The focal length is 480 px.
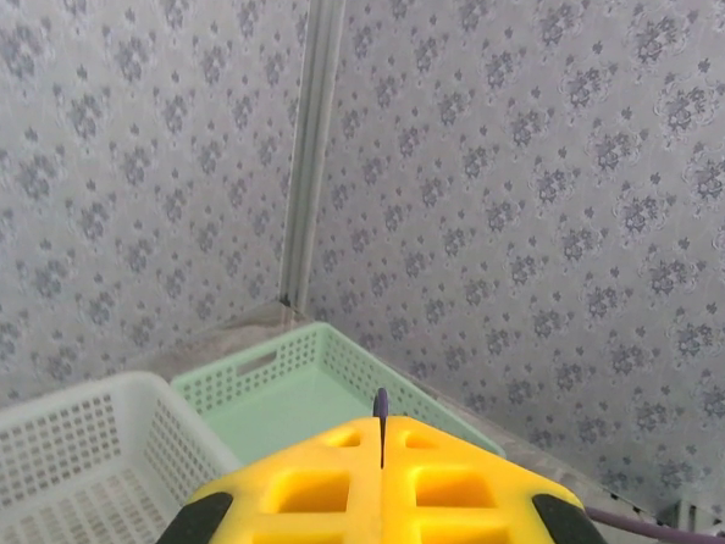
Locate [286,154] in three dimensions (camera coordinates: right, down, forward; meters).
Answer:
(-0.133, -0.206, 0.838)

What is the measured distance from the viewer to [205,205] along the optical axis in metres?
0.74

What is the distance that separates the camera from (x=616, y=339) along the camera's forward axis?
0.65 metres

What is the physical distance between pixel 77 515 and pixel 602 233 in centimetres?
69.1

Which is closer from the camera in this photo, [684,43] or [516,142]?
[684,43]

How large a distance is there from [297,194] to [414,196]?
0.763ft

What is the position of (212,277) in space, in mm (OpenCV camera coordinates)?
(-251, 9, 812)

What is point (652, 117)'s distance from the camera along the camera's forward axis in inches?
21.82

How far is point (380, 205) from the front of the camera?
2.688 ft

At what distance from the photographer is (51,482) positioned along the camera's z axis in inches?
19.98

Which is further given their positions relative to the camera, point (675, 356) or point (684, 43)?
point (675, 356)

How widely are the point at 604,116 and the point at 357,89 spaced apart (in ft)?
1.26

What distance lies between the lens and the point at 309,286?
974 mm

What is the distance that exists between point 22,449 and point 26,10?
1.421ft

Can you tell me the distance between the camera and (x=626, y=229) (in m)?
0.60

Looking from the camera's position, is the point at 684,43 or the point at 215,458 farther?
the point at 684,43

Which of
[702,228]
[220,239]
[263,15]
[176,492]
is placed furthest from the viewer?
[220,239]

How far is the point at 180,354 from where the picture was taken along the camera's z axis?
2.497ft

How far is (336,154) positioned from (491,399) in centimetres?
49.6

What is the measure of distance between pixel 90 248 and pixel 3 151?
6.02 inches

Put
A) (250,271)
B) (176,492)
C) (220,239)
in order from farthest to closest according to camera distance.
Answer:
(250,271), (220,239), (176,492)

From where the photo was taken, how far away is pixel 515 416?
0.77 metres

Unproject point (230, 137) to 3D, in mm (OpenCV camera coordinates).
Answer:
(-200, -204, 725)
